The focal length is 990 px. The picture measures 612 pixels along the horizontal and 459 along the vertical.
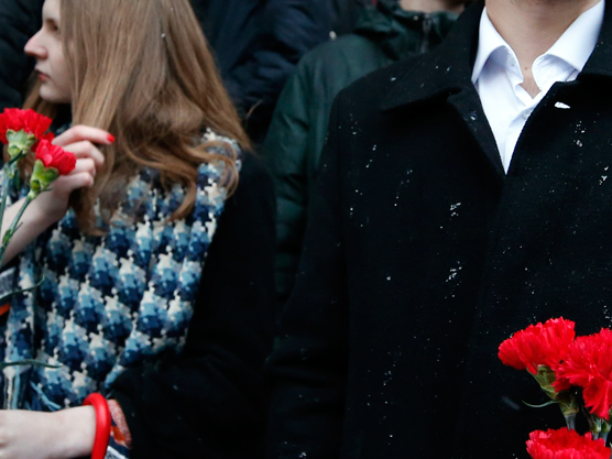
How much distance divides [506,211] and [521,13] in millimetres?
308

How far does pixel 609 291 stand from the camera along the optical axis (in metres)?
1.08

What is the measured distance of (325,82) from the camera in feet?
8.65

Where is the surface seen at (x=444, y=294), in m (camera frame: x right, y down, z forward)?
(0.17, 0.08, 1.20)

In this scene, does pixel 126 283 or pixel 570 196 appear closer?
pixel 570 196

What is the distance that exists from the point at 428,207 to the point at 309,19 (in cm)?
195

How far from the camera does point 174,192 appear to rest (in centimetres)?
180

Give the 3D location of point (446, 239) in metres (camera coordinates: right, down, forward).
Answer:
(0.17, 0.01, 1.22)

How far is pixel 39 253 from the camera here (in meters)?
1.83

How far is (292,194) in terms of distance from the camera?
8.68 feet

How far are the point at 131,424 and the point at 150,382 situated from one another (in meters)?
0.08

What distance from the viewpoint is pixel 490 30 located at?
52.3 inches

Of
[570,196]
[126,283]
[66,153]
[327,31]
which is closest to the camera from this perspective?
[570,196]

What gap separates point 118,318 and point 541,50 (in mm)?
898

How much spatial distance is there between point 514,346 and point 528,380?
0.86 ft

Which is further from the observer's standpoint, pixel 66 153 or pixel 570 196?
pixel 66 153

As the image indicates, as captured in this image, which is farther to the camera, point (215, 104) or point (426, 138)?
point (215, 104)

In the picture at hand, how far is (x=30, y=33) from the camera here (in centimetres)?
247

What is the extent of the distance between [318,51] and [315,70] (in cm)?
6

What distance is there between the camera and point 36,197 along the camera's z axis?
5.33 feet

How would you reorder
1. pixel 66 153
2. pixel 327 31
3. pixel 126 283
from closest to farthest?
pixel 66 153, pixel 126 283, pixel 327 31

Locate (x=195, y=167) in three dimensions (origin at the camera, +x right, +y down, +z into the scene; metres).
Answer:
(-0.20, -0.11, 1.82)

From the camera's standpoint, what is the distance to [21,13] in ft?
8.04
